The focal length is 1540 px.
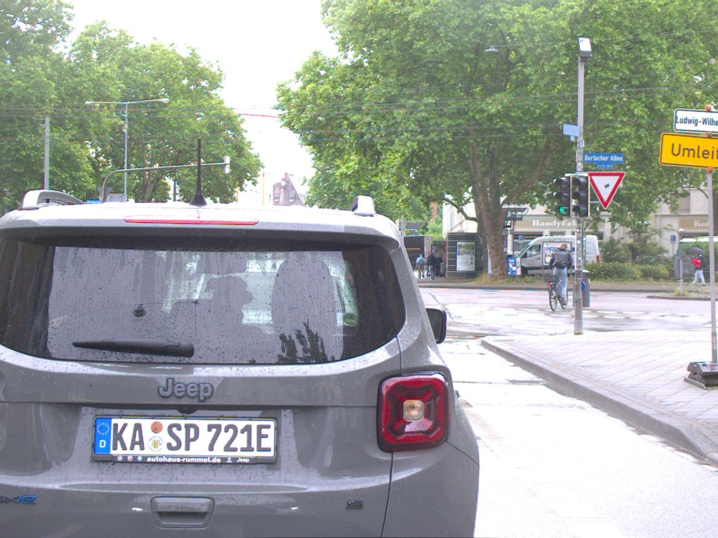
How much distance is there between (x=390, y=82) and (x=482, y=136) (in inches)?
241

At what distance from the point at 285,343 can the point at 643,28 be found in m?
68.6

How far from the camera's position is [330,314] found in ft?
14.7

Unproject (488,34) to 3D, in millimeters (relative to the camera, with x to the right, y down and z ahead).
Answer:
(5931, -10722, 70667)

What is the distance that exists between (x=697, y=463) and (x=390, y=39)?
63.3m

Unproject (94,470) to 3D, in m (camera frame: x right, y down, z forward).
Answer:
(-0.71, 0.54, 4.14)

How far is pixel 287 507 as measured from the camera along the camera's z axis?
14.1 feet

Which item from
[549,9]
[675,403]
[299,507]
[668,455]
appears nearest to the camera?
[299,507]

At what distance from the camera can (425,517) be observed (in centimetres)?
441

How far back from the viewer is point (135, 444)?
4.37 m

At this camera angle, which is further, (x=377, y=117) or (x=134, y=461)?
(x=377, y=117)

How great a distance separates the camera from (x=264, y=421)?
434cm

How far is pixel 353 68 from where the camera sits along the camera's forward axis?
7624 centimetres

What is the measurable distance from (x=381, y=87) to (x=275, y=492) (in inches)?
2762

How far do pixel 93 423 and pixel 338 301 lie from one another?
78cm

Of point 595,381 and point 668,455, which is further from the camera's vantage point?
point 595,381

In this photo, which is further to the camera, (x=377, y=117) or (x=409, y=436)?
(x=377, y=117)

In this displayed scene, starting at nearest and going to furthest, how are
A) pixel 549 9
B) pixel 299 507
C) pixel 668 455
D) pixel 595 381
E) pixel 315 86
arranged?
1. pixel 299 507
2. pixel 668 455
3. pixel 595 381
4. pixel 549 9
5. pixel 315 86

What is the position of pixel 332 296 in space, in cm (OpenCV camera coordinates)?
(-8, 8, 442)

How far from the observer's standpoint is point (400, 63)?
7261 cm

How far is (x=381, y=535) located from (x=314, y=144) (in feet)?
232

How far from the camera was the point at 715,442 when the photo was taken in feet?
40.3

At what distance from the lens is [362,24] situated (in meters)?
72.4
